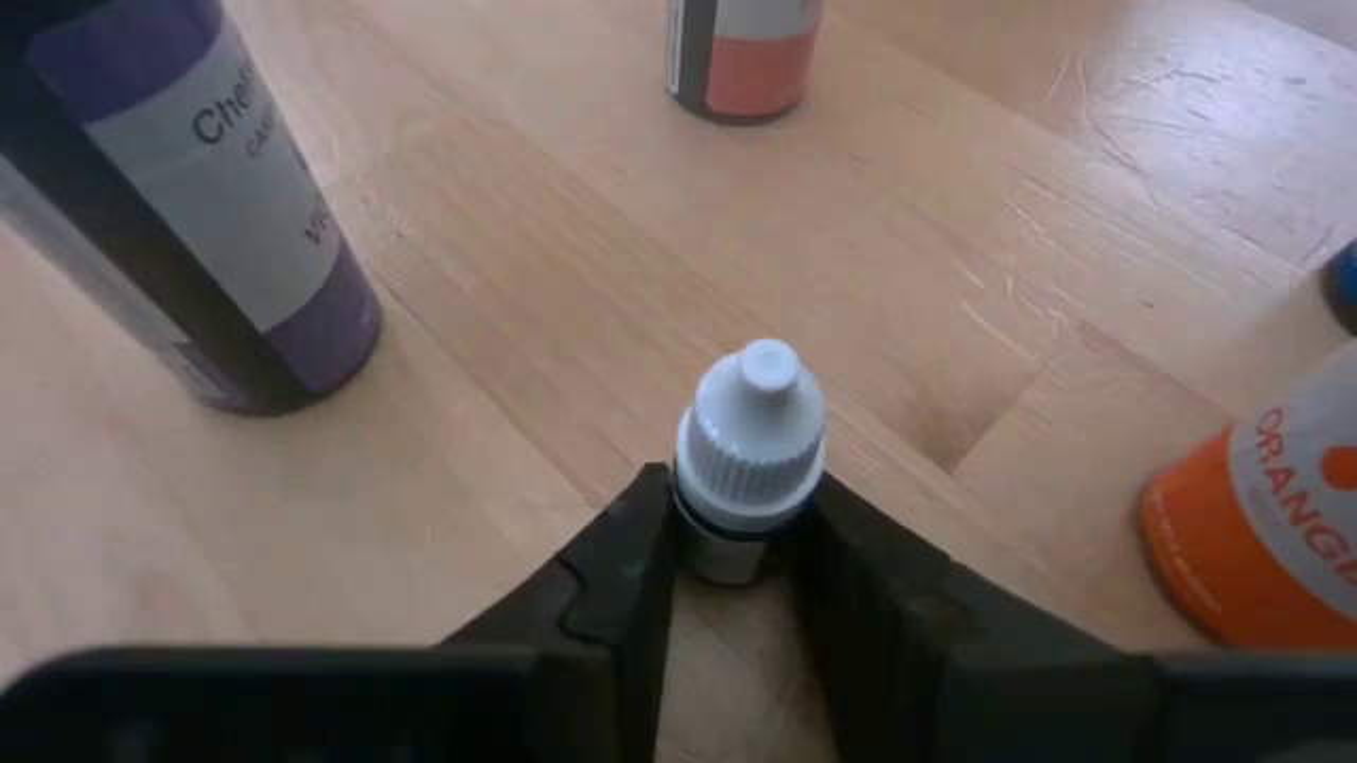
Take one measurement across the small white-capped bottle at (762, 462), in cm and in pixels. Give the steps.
Actual size ≈ 1.9 cm
Edge pixels: (675, 458), (823, 465)
Size in pixels = √((823 - 675)² + (465 - 458)²) = 148 px
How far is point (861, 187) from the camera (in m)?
0.158
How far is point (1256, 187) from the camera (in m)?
0.161
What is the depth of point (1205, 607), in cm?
10.3
